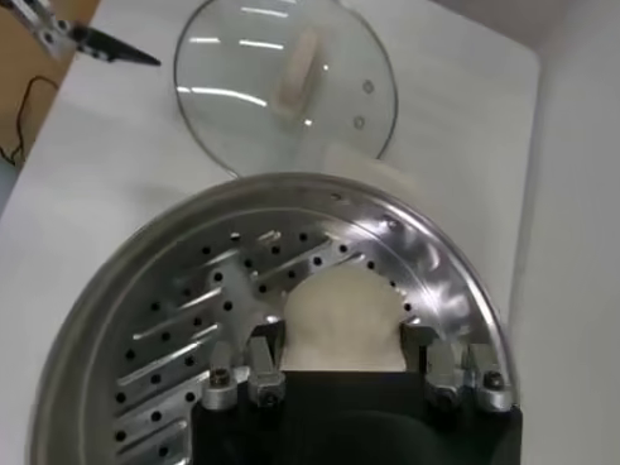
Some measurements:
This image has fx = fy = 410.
Tell me how far into the scene the spot at x=188, y=153 sits, measured from the camera.
Its depth is about 0.478 meters.
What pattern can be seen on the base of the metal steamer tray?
The base has small round holes arranged in rows between raised diagonal ridges.
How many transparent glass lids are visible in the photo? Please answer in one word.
One
For my depth test, please say which of the spot at x=229, y=150 and the spot at x=551, y=135 is the farther object.
The spot at x=551, y=135, I'd say.
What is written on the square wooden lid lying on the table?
The lid on the table is round and made of clear glass, not square and wooden, and no writing is visible on it.
Which is closest to the camera between the spot at x=619, y=265 and the baozi at x=341, y=325?
The closer one is the baozi at x=341, y=325.
